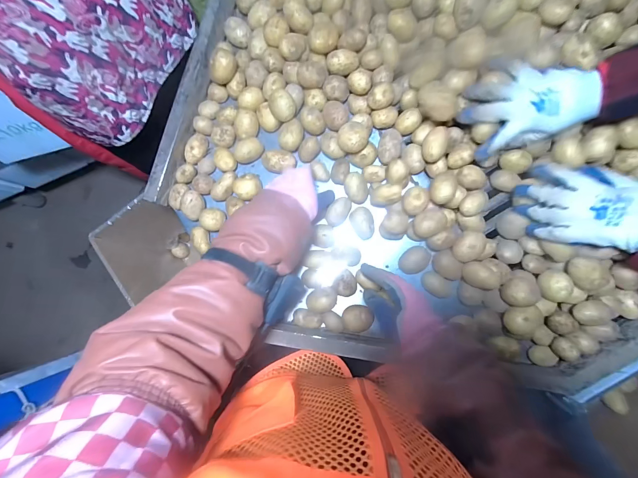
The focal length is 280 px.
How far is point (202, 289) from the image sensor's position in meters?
0.282

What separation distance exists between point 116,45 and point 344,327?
0.667m

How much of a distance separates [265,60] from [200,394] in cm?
51.7

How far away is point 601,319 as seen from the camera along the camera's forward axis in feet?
1.335

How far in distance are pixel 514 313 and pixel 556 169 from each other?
22.3 cm

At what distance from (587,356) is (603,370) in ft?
0.082

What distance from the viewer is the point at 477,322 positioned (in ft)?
1.519

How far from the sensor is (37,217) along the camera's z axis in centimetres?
130.1

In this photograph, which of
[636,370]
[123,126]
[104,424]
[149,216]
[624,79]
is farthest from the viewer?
[149,216]

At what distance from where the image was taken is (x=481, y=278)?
424 mm

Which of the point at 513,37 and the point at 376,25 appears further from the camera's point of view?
the point at 376,25

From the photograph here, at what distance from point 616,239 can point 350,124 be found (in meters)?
0.400

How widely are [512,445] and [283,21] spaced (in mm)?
654

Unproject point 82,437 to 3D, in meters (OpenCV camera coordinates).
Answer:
(-0.140, 0.118, 0.166)

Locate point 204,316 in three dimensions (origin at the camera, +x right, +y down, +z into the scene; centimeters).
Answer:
(-11.1, 7.5, 27.2)

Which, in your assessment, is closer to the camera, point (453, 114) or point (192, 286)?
point (192, 286)

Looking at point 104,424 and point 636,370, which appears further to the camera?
point 636,370

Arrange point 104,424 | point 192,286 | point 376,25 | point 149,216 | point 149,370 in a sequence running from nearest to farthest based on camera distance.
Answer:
point 104,424 < point 149,370 < point 192,286 < point 376,25 < point 149,216

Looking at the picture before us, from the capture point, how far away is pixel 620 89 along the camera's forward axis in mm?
363

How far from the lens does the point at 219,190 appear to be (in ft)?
1.658

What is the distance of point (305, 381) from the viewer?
37.9cm

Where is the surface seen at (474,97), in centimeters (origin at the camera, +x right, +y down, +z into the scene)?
(23.3, -21.1, 42.1)

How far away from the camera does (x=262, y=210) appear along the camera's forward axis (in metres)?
0.336
